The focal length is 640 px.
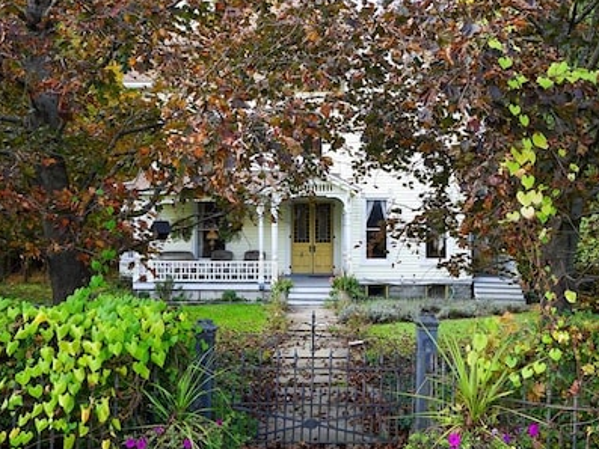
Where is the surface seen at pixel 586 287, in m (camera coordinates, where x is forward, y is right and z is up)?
(7.96, 3.57, -0.78)

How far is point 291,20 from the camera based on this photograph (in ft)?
17.3

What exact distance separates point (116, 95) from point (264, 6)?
5.24 ft

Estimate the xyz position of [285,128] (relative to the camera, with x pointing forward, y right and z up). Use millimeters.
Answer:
(4398, -93, 666)

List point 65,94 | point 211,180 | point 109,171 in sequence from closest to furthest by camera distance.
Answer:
point 211,180 < point 65,94 < point 109,171

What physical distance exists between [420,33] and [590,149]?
68.7 inches

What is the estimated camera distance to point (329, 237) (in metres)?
22.2

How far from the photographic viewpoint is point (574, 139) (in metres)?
4.47

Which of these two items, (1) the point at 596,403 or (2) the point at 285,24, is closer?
(1) the point at 596,403

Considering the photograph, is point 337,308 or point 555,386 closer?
point 555,386

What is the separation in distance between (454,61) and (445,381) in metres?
2.43

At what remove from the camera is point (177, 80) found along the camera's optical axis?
4968mm

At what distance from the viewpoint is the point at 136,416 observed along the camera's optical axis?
4.53 meters

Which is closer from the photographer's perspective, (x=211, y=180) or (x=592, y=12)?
(x=211, y=180)

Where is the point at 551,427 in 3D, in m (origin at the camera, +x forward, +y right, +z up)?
(4.39, 1.72, -1.38)

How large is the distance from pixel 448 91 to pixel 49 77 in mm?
3253

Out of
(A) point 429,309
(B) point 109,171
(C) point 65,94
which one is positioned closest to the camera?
(C) point 65,94

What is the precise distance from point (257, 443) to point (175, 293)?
42.5 ft

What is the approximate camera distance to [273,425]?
649 centimetres

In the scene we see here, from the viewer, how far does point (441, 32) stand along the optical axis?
4.05 m

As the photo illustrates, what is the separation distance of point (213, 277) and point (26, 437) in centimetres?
1570

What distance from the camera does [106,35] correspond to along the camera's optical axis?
16.7 ft

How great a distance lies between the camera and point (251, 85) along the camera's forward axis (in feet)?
17.1
